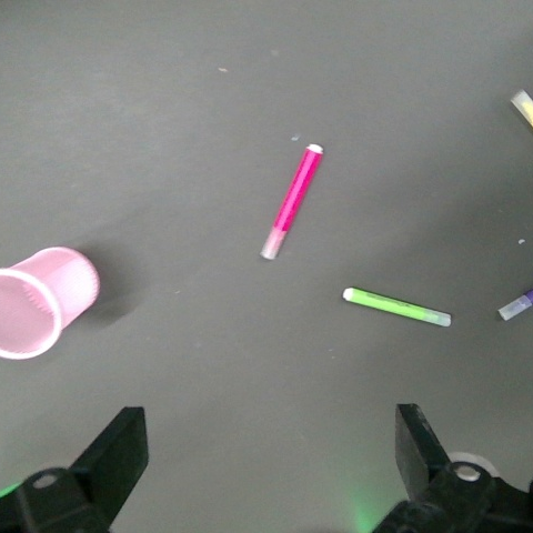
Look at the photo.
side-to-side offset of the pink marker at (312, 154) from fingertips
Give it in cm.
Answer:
Right: 2.3 centimetres
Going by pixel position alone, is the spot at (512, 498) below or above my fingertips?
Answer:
Below
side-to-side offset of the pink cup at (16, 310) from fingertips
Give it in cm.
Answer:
Left: 29.7 centimetres
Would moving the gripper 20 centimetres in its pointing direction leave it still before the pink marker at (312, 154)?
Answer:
Yes
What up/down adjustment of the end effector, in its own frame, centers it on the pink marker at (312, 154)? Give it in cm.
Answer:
Up: 16.0 centimetres
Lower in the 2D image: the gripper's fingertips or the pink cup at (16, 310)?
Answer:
The gripper's fingertips
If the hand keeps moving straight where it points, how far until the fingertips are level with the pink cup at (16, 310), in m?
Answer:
Roughly 0.298 metres
